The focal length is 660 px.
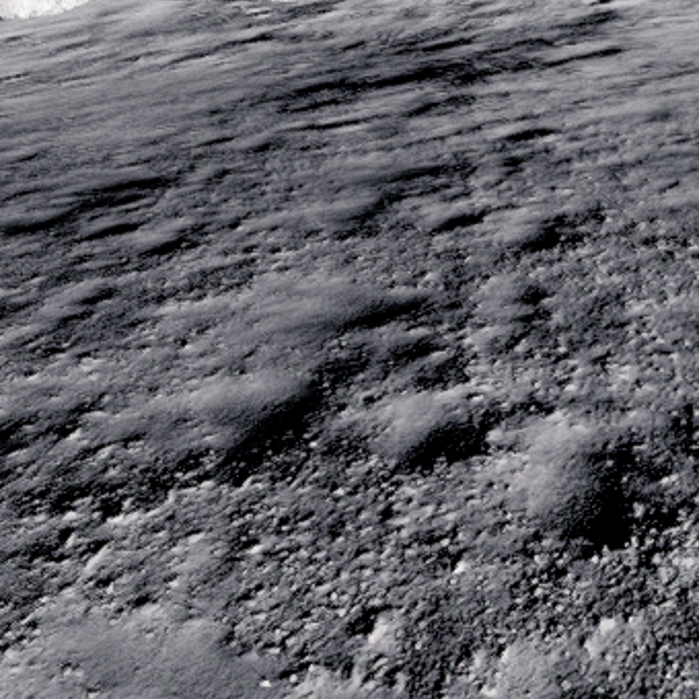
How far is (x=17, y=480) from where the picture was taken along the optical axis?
4.10 meters

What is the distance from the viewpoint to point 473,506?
361cm

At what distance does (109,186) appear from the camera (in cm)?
1010

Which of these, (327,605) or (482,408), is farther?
(482,408)

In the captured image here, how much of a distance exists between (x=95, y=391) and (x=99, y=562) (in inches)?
74.4

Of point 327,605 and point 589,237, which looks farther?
point 589,237

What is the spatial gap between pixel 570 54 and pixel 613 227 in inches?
400

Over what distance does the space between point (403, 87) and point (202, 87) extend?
15.2 ft

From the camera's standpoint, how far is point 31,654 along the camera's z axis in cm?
290

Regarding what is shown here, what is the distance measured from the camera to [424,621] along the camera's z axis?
2.93 m

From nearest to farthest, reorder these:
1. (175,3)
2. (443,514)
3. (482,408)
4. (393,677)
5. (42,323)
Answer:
(393,677), (443,514), (482,408), (42,323), (175,3)

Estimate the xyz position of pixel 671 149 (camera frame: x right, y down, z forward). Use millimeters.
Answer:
(4304, -2585, 9429)

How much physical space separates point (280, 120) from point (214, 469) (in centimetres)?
996

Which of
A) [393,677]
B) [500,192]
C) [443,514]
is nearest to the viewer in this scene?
[393,677]

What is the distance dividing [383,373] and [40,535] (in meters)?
2.57

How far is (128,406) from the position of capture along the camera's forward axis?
4.80m

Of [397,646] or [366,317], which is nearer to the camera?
[397,646]

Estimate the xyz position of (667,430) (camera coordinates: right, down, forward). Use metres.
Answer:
(1.99, 0.53, 4.11)

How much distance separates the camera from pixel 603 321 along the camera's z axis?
543 cm

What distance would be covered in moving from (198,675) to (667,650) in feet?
6.84

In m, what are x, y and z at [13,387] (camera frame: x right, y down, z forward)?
(-2.63, 0.33, 5.16)

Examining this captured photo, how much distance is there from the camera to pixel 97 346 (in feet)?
18.6

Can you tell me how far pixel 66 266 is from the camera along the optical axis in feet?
24.4
